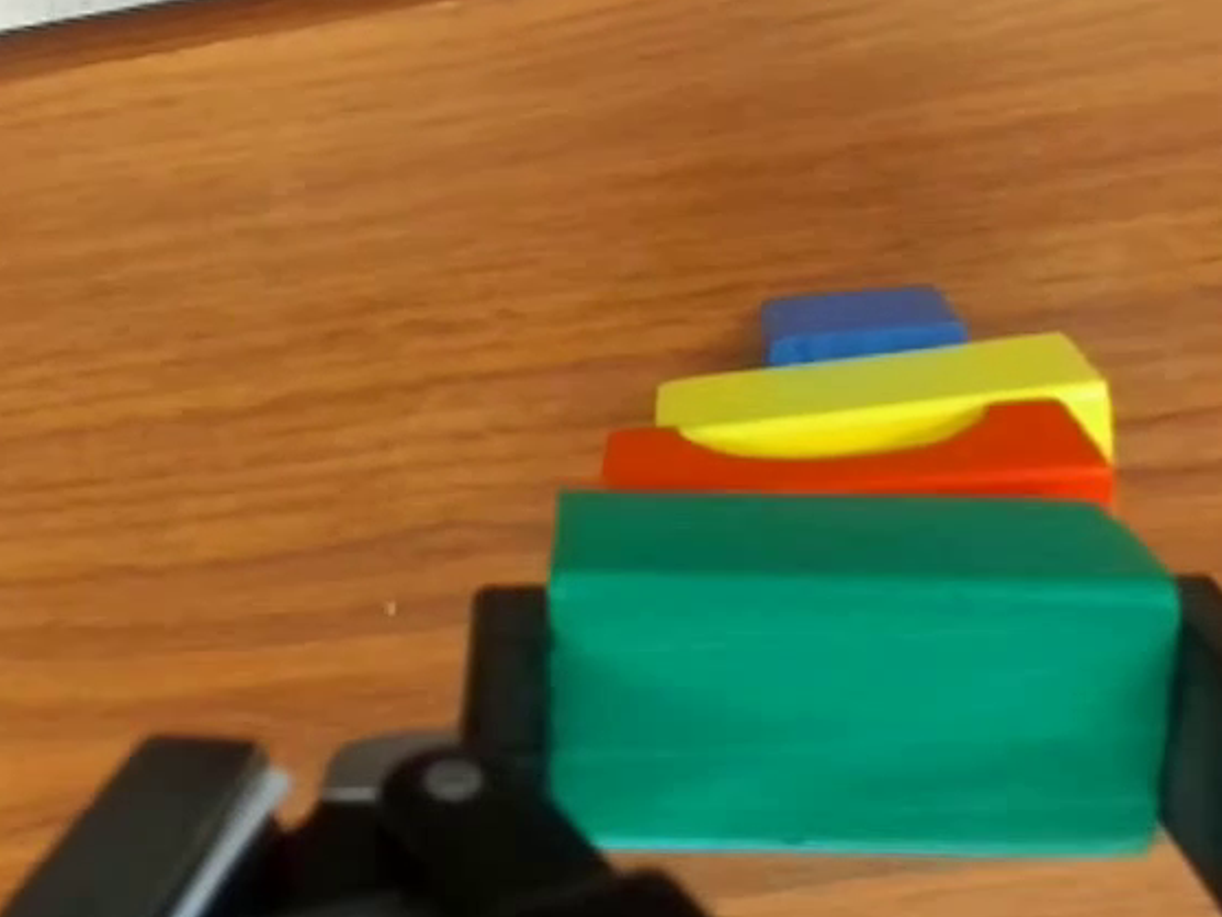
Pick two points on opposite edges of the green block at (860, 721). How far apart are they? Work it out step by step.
True span ≈ 3.6 cm
Edges: (858, 850), (865, 499)
Span in pixels = √((865 − 858)² + (850 − 499)²) = 351 px
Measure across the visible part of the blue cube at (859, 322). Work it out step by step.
True span ≈ 3.0 cm
Edges: (765, 334), (952, 312)
Span in pixels = √((952 − 765)² + (334 − 312)²) = 188 px
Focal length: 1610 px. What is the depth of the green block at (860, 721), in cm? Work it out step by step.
Distance from the camera = focal length × true span ÷ span in pixels = 1610 × 3.6 ÷ 351 = 16.5 cm
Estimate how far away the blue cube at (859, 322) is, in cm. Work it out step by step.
Distance from the camera = focal length × true span ÷ span in pixels = 1610 × 3.0 ÷ 188 = 25.7 cm
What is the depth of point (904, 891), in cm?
31.0
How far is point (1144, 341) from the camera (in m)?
0.279
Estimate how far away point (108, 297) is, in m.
0.283
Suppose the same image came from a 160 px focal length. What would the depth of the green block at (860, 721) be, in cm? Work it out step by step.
Distance from the camera = focal length × true span ÷ span in pixels = 160 × 3.6 ÷ 351 = 1.6 cm
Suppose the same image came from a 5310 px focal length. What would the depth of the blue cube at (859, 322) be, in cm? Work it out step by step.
Distance from the camera = focal length × true span ÷ span in pixels = 5310 × 3.0 ÷ 188 = 84.7 cm
